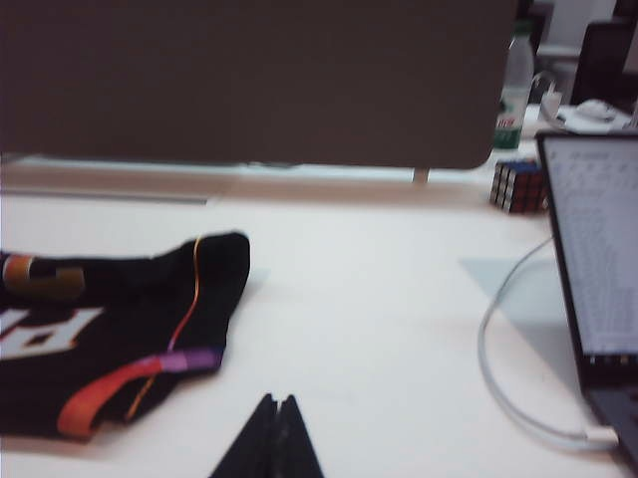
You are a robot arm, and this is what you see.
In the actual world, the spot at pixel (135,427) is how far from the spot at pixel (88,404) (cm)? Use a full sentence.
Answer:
The distance of the spot at pixel (135,427) from the spot at pixel (88,404) is about 3.4 centimetres.
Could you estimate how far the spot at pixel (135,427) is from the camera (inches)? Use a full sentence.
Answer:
In camera coordinates, the spot at pixel (135,427) has a depth of 11.7 inches.
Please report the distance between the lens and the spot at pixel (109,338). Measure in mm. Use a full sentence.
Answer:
From where the picture was taken, the spot at pixel (109,338) is about 362 millimetres away.
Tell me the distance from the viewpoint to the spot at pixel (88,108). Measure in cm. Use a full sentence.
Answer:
The z-distance from the camera to the spot at pixel (88,108) is 73.2 centimetres.
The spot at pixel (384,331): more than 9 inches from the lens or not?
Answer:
yep
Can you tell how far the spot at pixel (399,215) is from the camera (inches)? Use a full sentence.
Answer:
Relative to the camera, the spot at pixel (399,215) sits at a depth of 24.4 inches.
